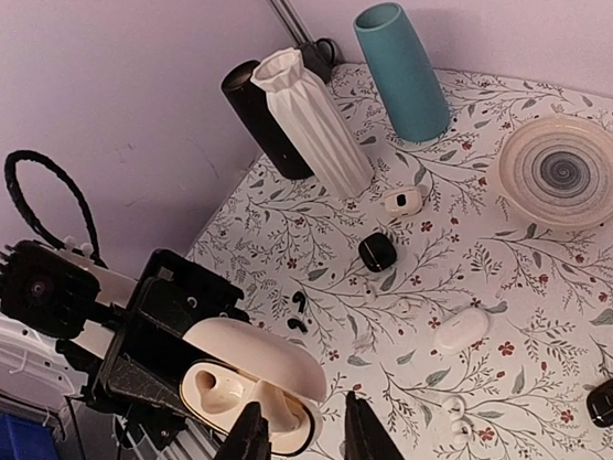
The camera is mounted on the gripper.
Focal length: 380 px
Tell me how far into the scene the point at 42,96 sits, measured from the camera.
0.482m.
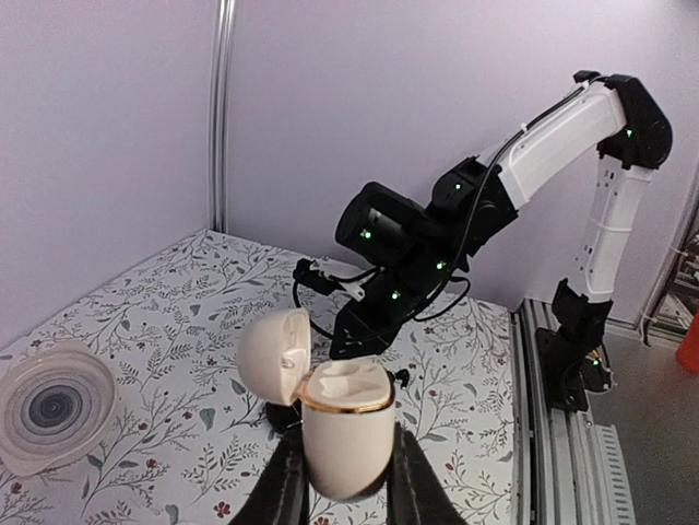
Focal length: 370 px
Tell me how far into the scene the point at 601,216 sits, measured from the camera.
0.399m.
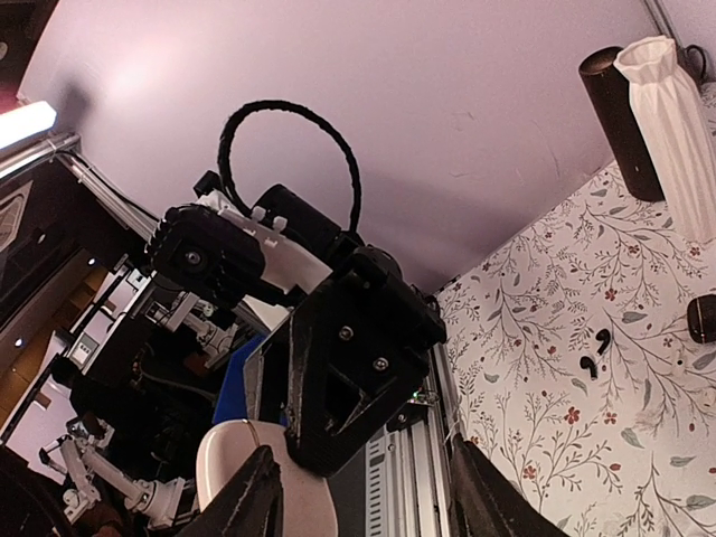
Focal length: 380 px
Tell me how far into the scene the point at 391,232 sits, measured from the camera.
0.714m.
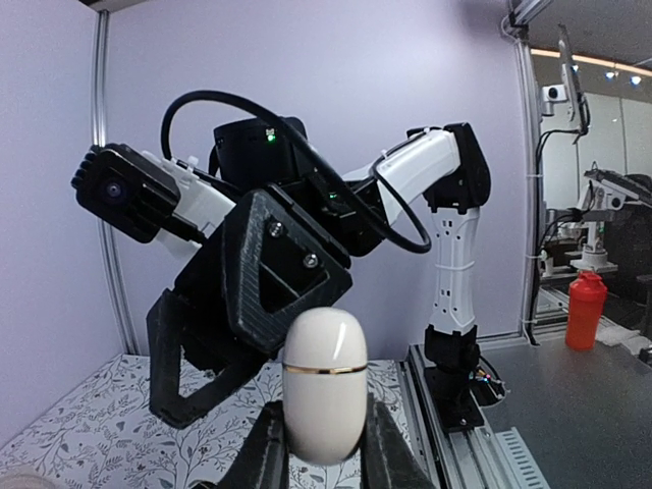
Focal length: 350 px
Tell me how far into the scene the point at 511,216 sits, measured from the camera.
0.697m.
